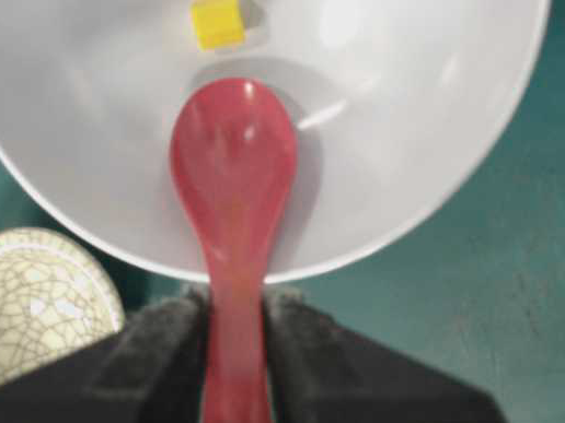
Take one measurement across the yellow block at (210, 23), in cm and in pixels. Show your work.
Real size ≈ 1.5 cm
Edges: (193, 26), (242, 18)
Size in pixels = √((242 - 193)² + (26 - 18)²) = 50 px
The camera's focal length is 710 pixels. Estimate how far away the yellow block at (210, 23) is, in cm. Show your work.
Depth = focal length · real size / size in pixels = 710 · 1.5 / 50 = 21.3 cm
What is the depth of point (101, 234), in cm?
19.8
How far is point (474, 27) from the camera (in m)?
0.188
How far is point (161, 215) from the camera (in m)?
0.213
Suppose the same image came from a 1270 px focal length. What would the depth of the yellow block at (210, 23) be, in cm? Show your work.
Depth = focal length · real size / size in pixels = 1270 · 1.5 / 50 = 38.1 cm
